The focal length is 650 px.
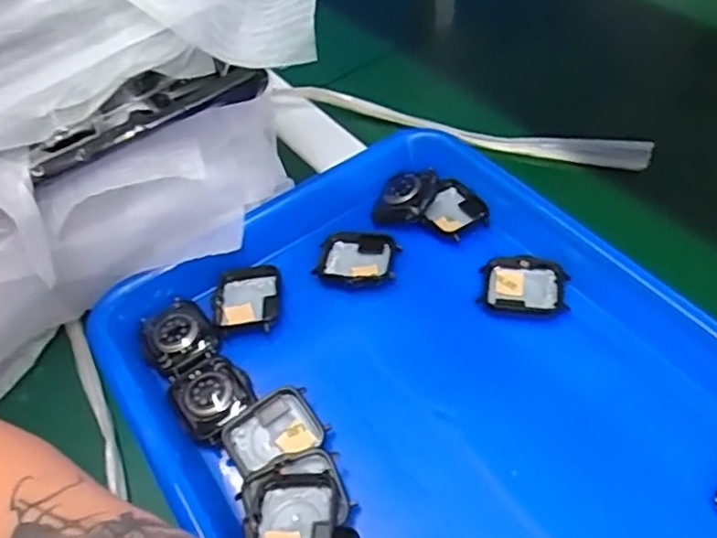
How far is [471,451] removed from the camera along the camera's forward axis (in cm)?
32.0

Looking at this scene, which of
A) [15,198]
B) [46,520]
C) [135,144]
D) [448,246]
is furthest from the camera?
[448,246]

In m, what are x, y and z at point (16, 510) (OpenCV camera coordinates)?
(-0.106, 0.075, 0.206)

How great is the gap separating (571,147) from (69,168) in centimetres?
30.4

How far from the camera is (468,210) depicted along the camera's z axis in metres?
0.408

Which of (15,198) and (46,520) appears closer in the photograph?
(46,520)

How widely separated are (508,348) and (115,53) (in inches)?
9.39

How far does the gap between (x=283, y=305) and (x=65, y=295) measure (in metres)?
0.119

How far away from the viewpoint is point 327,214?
41.0 centimetres

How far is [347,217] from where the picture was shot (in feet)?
1.363

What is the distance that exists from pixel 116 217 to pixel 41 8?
0.112 meters

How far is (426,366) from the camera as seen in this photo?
344mm

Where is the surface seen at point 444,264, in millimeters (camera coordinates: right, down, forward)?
(49, -2, 372)

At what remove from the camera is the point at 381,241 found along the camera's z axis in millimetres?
386

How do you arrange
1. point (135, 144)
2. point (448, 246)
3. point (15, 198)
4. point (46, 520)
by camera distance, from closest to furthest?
point (46, 520), point (15, 198), point (135, 144), point (448, 246)

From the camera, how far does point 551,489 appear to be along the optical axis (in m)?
0.305

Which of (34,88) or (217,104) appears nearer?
(34,88)

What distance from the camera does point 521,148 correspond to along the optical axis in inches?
17.40

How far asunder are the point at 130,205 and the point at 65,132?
0.061 metres

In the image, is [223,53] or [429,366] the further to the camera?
[429,366]

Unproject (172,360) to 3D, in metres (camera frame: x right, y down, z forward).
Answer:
(-0.100, 0.049, 0.354)

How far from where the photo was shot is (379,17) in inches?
34.55

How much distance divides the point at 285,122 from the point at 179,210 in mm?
167
